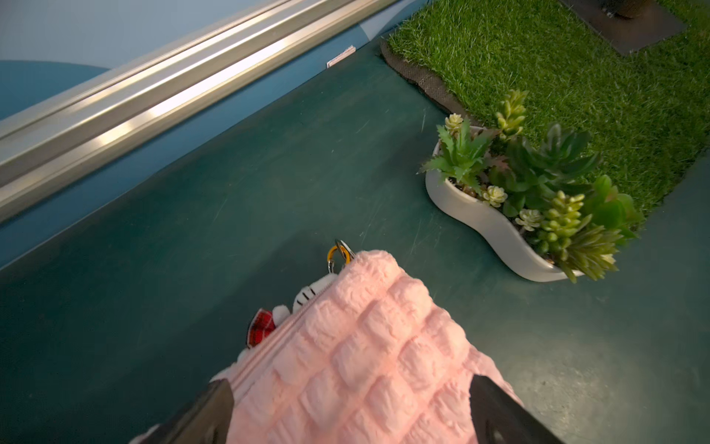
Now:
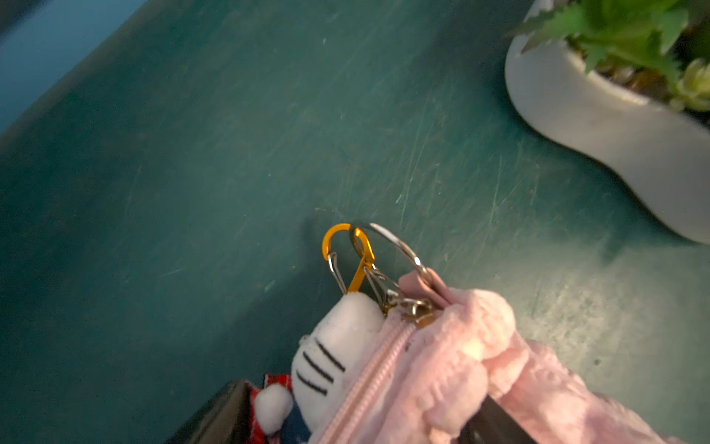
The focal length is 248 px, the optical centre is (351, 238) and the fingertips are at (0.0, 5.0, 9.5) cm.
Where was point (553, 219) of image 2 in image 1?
[447, 256]
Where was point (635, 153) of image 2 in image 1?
[482, 225]
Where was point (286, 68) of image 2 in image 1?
[311, 159]
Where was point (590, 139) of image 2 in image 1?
[463, 216]
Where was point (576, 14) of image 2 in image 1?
[441, 161]
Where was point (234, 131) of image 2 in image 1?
[278, 185]
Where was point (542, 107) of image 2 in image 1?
[439, 197]
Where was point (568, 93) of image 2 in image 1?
[447, 192]
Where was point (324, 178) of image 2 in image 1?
[323, 218]
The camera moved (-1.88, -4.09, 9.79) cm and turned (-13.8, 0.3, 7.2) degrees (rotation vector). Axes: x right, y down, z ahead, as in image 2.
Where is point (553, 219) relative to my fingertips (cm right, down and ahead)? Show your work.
In image 1: (447, 256)
Lens distortion: small
Corrected for the turn = (447, 256) rotated by (13.8, -0.3, -7.2) degrees = (445, 184)
Parallax in x = 445 - 553 = -108 px
Pixels from centre = 445 - 351 = 94 px
Depth = (focal length * move right - pixels from centre * move ahead) / parallax = (248 * (-1.88) - 94 * 9.79) / (-108) = (-466.24 - 920.26) / (-108) = -1386.5 / (-108) = 12.8 cm
Right of the camera = (x - centre x) * depth / focal length = (553 - 351) * 12.8 / 248 = 10.4 cm
Down from the camera = (y - centre y) * depth / focal length = (219 - 238) * 12.8 / 248 = -1.0 cm
Offset = (right, down, depth) - fingertips = (10.4, -1.0, 12.8) - (0.0, 5.0, 9.5) = (10.4, -6.0, 3.3) cm
Between the fingers? no
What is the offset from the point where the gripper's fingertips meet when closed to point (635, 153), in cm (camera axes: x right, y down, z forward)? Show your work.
In image 1: (482, 225)
Lens distortion: small
Corrected for the turn = (482, 225) rotated by (13.8, -0.3, -7.2) degrees = (480, 146)
Parallax in x = 480 - 635 = -155 px
Pixels from centre = 480 - 351 = 129 px
Depth = (focal length * move right - pixels from centre * move ahead) / parallax = (248 * (-1.88) - 129 * 9.79) / (-155) = (-466.24 - 1262.91) / (-155) = -1729.15 / (-155) = 11.2 cm
Right of the camera ~ 12.9 cm
Down from the camera ~ -3.6 cm
Offset = (right, down, depth) - fingertips = (12.9, -3.6, 11.2) - (0.0, 5.0, 9.5) = (12.9, -8.6, 1.7) cm
Between the fingers? no
